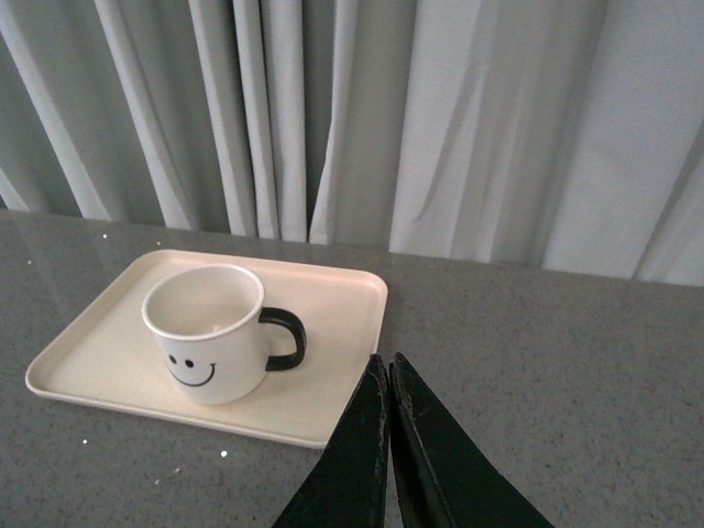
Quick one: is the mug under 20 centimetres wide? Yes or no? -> Yes.
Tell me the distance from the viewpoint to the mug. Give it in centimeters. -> Around 39.8 centimetres.
